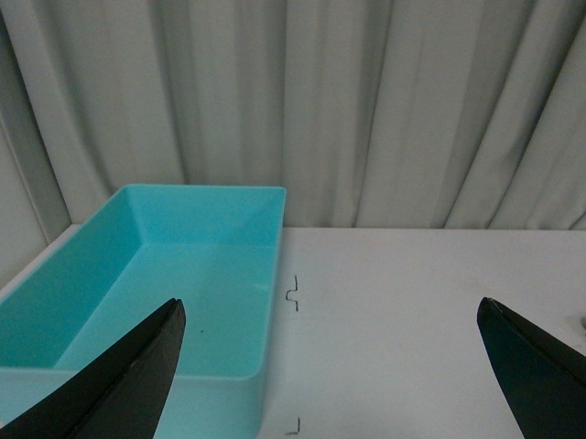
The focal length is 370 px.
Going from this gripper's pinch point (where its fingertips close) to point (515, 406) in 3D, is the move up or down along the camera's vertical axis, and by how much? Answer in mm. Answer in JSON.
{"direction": "down", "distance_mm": 22}

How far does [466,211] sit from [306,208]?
26.7 cm

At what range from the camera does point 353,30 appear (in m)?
0.452

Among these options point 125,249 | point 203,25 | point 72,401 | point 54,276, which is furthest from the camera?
point 125,249

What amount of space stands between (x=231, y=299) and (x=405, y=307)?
8.76 inches

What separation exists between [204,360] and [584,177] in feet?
1.996

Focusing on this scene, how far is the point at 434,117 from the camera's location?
1.646 ft

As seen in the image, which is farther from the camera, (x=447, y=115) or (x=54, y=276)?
(x=447, y=115)

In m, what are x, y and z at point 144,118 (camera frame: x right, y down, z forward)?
(-0.205, -0.148, 0.504)

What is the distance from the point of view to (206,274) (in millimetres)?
512

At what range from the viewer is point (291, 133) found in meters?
0.527

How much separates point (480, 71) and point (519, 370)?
1.651 ft

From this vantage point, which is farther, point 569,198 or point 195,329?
point 569,198

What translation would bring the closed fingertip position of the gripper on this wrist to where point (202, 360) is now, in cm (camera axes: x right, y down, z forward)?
(-10.4, 12.3, 28.6)

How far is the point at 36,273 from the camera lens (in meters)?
0.367

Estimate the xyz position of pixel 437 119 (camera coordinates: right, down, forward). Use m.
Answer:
(0.200, -0.146, 0.504)

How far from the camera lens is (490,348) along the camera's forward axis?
96mm

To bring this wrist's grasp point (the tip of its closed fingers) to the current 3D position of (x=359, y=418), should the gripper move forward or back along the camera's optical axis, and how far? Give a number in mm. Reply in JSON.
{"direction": "forward", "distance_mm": 238}

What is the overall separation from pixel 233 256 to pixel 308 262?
0.112 metres

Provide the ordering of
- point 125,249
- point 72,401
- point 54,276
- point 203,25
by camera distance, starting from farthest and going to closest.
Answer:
point 125,249 → point 203,25 → point 54,276 → point 72,401

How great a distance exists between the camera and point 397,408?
13.70 inches

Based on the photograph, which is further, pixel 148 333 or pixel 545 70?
pixel 545 70

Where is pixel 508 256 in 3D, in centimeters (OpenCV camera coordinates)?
(33.3, 4.9, 56.0)

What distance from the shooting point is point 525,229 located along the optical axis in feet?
2.055

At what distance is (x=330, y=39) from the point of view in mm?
456

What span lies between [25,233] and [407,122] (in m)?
0.577

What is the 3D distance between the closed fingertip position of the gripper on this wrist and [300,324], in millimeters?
350
